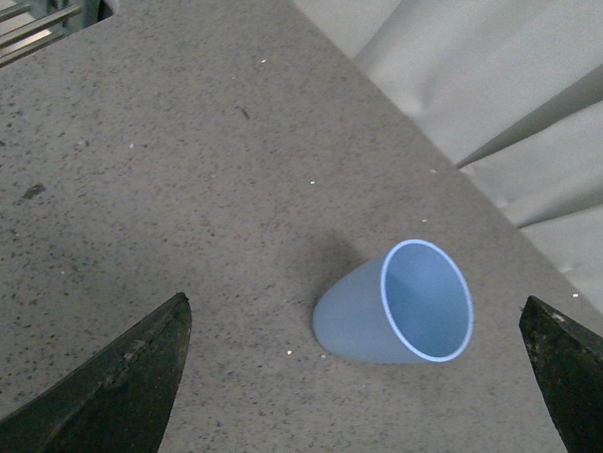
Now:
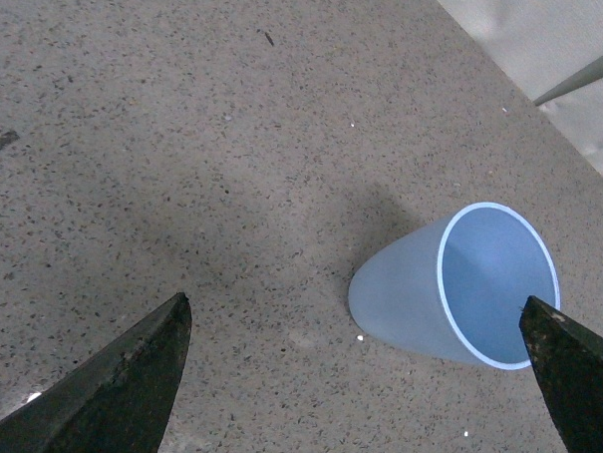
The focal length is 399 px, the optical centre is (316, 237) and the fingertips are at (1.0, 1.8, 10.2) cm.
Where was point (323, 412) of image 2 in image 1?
[294, 419]
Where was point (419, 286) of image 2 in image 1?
[369, 307]
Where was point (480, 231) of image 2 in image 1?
[413, 263]
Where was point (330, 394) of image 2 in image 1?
[300, 404]
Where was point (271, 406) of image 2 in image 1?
[251, 414]
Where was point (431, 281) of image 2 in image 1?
[376, 300]
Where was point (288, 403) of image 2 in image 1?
[265, 411]
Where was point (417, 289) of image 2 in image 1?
[367, 309]
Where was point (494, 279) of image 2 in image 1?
[427, 302]
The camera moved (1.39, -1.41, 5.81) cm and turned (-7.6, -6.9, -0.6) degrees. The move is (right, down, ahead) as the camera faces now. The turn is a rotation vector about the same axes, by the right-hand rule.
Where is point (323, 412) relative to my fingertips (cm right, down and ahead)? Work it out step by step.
Same point in image 1: (294, 419)
Lens distortion: small
Without the rotation = (294, 419) rotated by (7.6, 6.9, 0.6) degrees = (341, 358)
Shift in y = 358 - 412 = -54 px
Pixels from centre = 358 - 237 = 121 px
Depth = (focal length * move down - pixels from centre * move ahead) / shift = (399 * (-1.41) - 121 * 5.81) / (-54) = (-562.59 - 703.01) / (-54) = -1265.6 / (-54) = 23.4 cm
Right of the camera = (x - centre x) * depth / focal length = (323 - 316) * 23.4 / 399 = 0.4 cm
Down from the camera = (y - centre y) * depth / focal length = (412 - 237) * 23.4 / 399 = 10.3 cm
From the fingertips = (right, down, depth) - fingertips = (0.4, 10.3, 23.4) - (1.0, 1.8, 10.2) = (-0.6, 8.5, 13.2) cm
Is that point where the fingertips would close? no
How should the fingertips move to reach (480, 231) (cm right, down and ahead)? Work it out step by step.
Same point in image 1: (413, 263)
Lens distortion: small
Without the rotation = (413, 263) rotated by (7.6, 6.9, 0.6) degrees = (466, 211)
Shift in y = 211 - 231 = -20 px
Pixels from centre = 211 - 237 = -26 px
Depth = (focal length * move down - pixels from centre * move ahead) / shift = (399 * (-1.41) - (-26) * 5.81) / (-20) = (-562.59 - (-151.06)) / (-20) = -411.53 / (-20) = 20.6 cm
Right of the camera = (x - centre x) * depth / focal length = (480 - 316) * 20.6 / 399 = 8.5 cm
Down from the camera = (y - centre y) * depth / focal length = (231 - 237) * 20.6 / 399 = -0.3 cm
From the fingertips = (right, down, depth) - fingertips = (8.5, -0.3, 20.6) - (1.0, 1.8, 10.2) = (7.5, -2.1, 10.4) cm
Is that point where the fingertips would close? no
